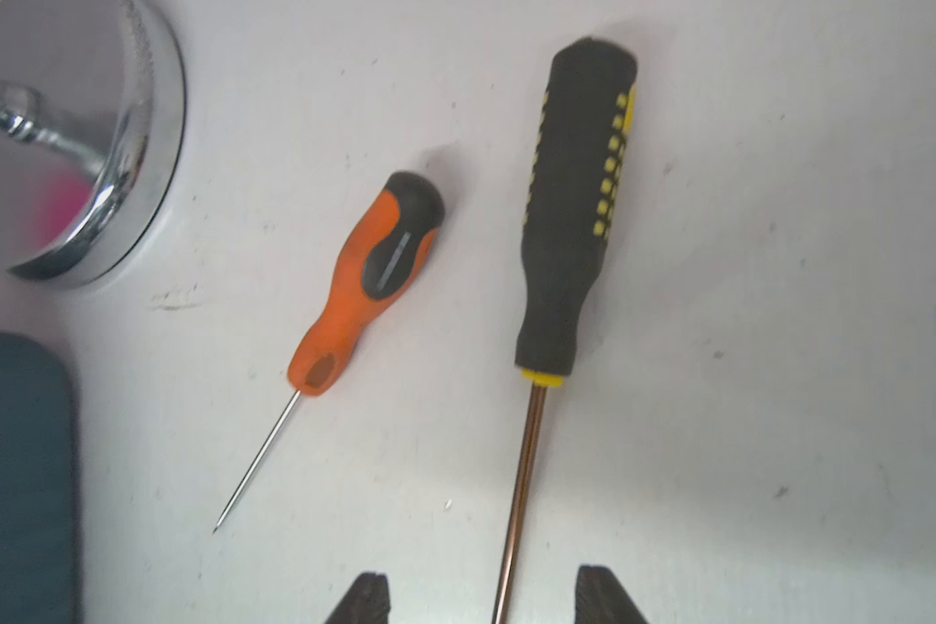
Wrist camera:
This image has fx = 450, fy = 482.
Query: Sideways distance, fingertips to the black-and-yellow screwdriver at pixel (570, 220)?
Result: right by 3.2 centimetres
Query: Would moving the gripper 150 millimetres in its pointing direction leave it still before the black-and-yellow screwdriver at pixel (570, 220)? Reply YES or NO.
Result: NO
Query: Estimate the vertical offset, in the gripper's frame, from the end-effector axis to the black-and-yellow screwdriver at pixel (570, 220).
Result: up by 5.6 centimetres
